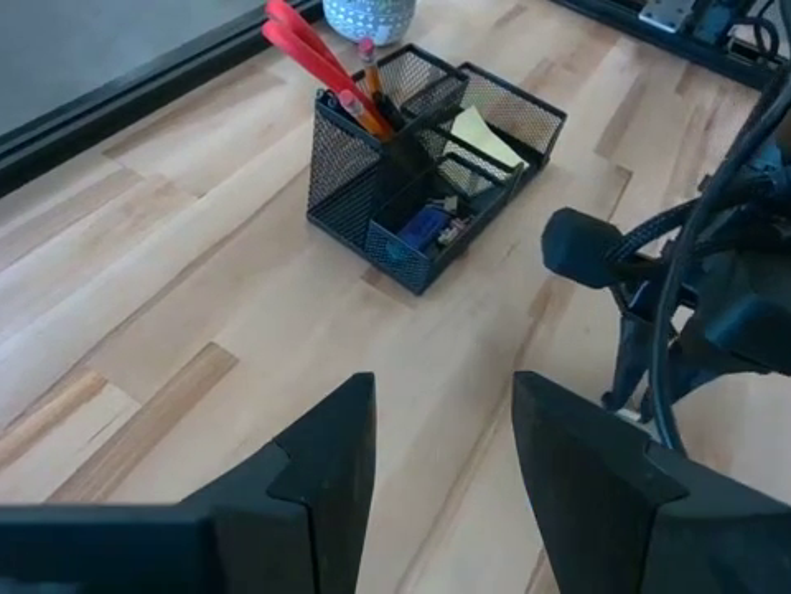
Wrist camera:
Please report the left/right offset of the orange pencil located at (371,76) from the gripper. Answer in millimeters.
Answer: The TCP must translate sideways to align with the orange pencil located at (371,76), by 27 mm left.
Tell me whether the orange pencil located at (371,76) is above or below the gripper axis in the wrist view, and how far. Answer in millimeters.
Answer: The TCP, moving up or down in the tool frame to center on the orange pencil located at (371,76), needs to go 74 mm up.
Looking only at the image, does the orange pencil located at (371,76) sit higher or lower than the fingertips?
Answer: In the image, the orange pencil located at (371,76) appears higher than the fingertips.
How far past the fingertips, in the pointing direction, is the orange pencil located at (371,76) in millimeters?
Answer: In the pointing direction, the distance still to close between the jaws and the orange pencil located at (371,76) is 256 mm.
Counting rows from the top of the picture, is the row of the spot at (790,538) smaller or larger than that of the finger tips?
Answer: The row number is larger for the spot at (790,538).
